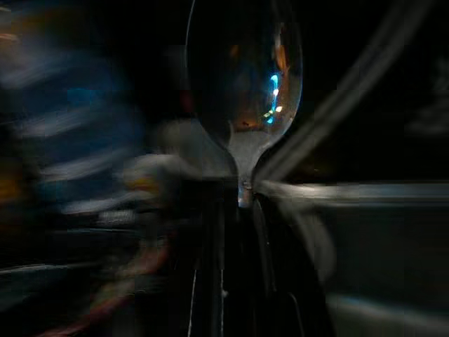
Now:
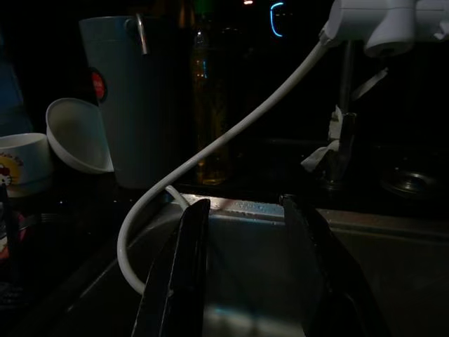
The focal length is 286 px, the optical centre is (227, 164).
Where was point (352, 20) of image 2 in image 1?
out of view
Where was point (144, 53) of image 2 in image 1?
hidden
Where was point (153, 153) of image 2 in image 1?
hidden
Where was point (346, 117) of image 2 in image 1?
out of view
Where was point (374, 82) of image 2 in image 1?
out of view
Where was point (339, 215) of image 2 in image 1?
out of view
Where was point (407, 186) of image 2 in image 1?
out of view
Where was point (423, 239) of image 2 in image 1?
out of view
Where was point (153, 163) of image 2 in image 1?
hidden
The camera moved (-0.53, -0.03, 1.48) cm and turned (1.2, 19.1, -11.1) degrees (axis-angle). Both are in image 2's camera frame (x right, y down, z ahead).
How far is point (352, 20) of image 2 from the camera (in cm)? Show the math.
Same point in image 1: out of view, so can't triangulate
Depth ≈ 22.6 cm
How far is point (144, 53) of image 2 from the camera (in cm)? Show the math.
Same point in image 1: hidden, so can't triangulate
Depth ≈ 34.7 cm
